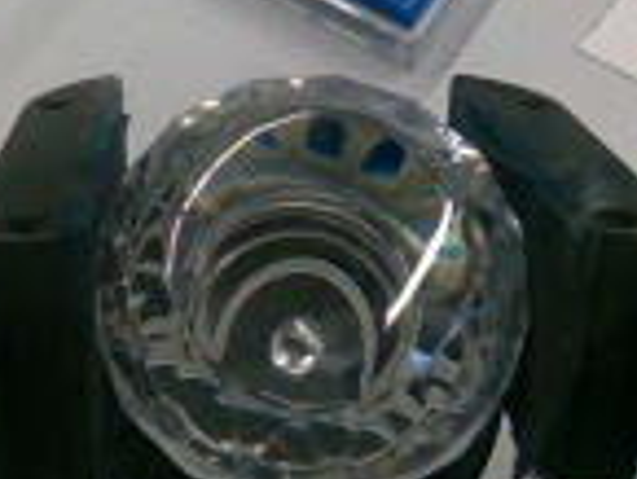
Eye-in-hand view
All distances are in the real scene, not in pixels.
Q1. how far point x=147, y=94 from point x=498, y=204
Tell me briefly.
A1. Around 13.8 cm.

Q2. From where this photo was taken, how far away is point x=226, y=177? Answer in a sentence.
A2. That's 9.7 cm.

Q3. So how far away from us is point x=41, y=388 in this picture? Answer in a sentence.
A3. It's 8.3 cm away.

Q4. Depth-wise, which is further back, point x=147, y=94 or point x=221, y=292? Answer in a sentence.
A4. It's point x=147, y=94.

